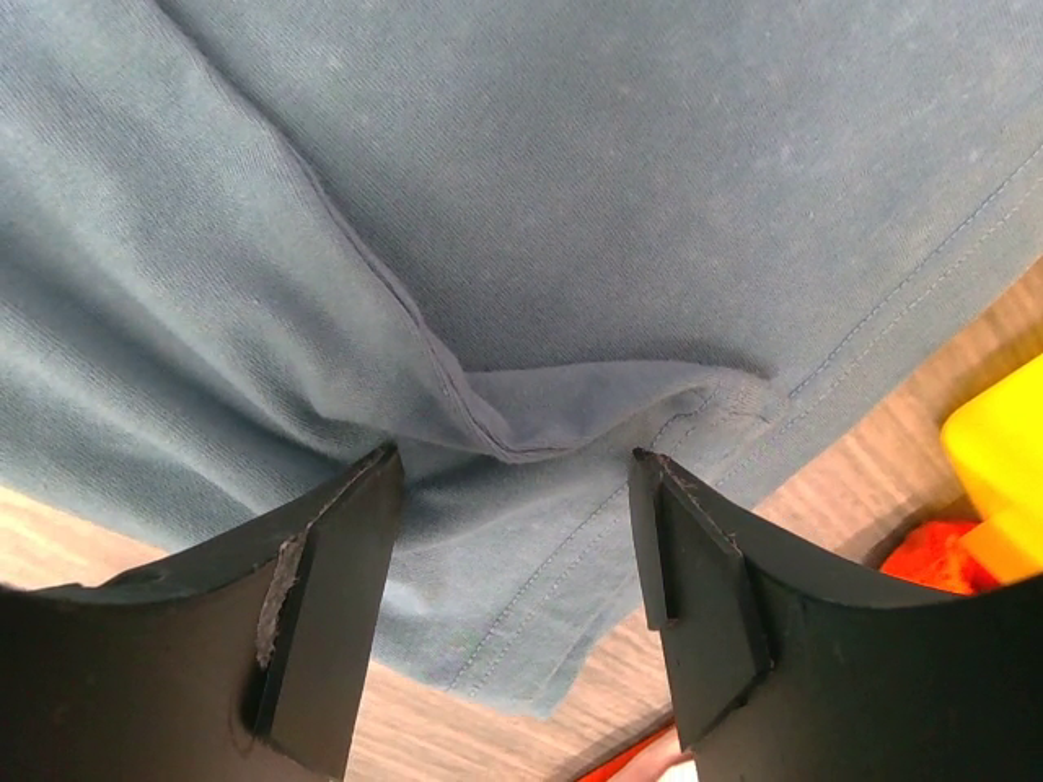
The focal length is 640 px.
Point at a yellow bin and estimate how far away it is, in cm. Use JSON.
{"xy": [994, 435], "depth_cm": 15.5}
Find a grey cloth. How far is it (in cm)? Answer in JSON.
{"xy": [527, 243], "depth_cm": 12.6}
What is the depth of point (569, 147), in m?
0.121
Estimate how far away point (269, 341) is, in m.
0.123
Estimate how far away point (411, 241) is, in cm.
12.3
